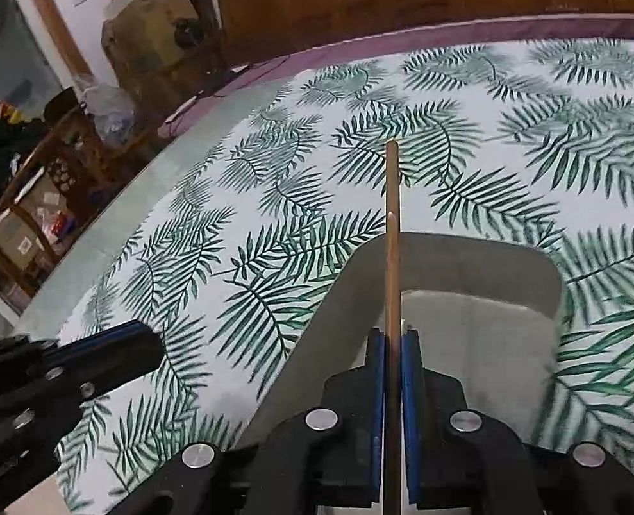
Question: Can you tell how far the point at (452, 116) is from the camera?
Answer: ~40.5 centimetres

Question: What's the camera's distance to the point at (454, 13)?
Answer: ~104.4 centimetres

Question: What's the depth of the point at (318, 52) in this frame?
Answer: ~135.9 centimetres

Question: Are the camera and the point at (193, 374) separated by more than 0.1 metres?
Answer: Yes

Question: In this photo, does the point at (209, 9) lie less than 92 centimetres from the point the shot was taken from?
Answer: No

